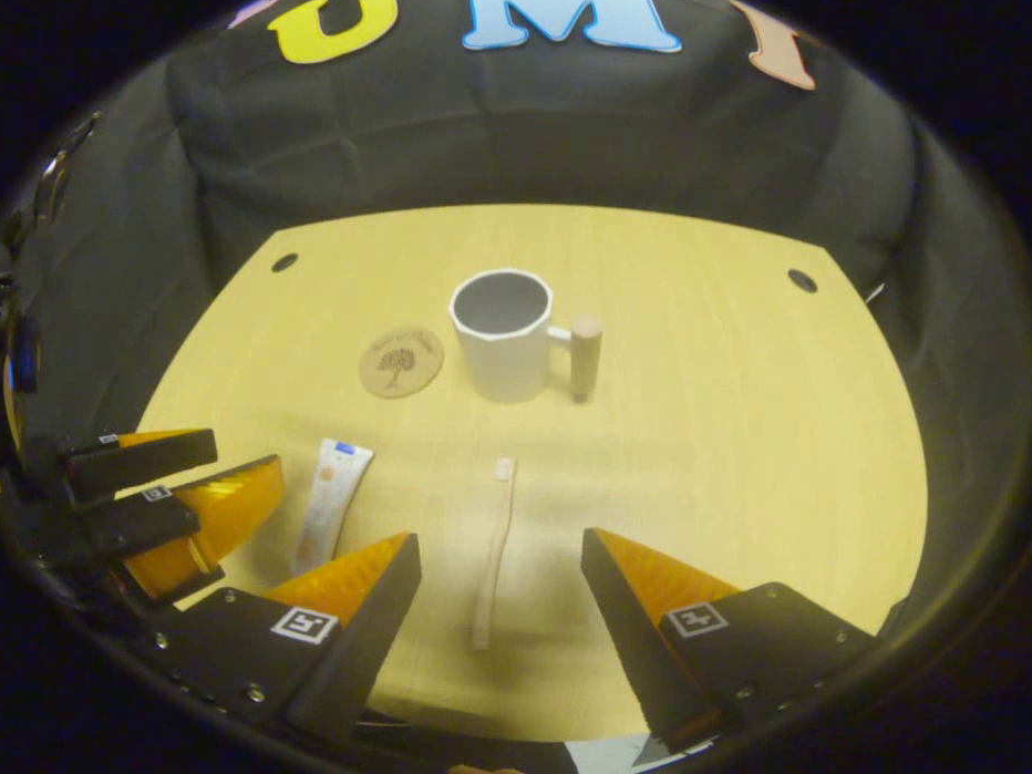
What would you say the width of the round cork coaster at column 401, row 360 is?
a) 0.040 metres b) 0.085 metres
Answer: b) 0.085 metres
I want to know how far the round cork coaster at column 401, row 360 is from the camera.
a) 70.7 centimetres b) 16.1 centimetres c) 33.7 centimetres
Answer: c) 33.7 centimetres
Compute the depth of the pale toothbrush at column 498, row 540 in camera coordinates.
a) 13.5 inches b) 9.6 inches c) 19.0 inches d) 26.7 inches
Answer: b) 9.6 inches
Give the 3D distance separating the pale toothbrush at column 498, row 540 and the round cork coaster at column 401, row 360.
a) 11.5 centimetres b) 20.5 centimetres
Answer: b) 20.5 centimetres
